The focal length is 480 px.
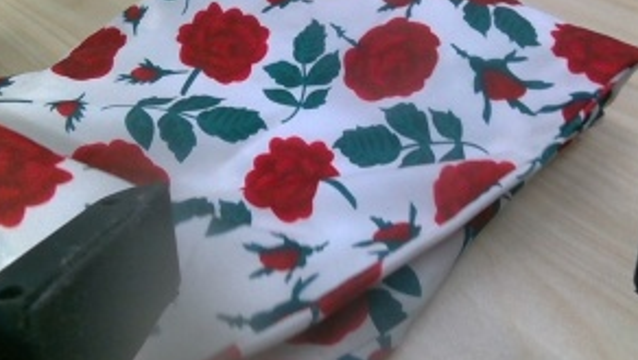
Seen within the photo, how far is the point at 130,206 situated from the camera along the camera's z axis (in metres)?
0.08

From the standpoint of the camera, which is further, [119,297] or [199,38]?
[199,38]

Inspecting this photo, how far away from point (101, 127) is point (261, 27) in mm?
69

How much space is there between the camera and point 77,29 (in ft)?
0.80

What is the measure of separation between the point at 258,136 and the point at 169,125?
31 millimetres

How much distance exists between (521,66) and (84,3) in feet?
0.73

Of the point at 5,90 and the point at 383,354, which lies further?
the point at 5,90

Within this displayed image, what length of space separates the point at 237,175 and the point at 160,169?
0.089 feet

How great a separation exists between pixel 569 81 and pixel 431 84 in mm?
44

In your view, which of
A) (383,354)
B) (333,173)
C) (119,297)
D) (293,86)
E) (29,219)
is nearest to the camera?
(119,297)

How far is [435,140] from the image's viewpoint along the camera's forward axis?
14.8 centimetres

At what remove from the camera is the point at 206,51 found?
19.0cm

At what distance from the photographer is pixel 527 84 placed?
0.15 meters

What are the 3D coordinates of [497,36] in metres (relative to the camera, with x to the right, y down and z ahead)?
(0.061, -0.050, 0.158)

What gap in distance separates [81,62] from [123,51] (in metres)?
0.02

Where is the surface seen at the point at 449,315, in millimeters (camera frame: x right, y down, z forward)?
(39, 40, 139)

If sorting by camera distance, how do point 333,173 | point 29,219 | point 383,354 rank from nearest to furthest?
point 29,219 → point 383,354 → point 333,173

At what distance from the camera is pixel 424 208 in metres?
0.13

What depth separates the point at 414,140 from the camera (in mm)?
151

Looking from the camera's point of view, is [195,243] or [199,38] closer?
[195,243]

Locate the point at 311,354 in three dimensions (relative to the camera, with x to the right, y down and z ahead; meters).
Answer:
(-0.002, 0.045, 0.125)

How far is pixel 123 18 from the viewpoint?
0.21m

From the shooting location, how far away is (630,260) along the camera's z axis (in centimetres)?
14.0
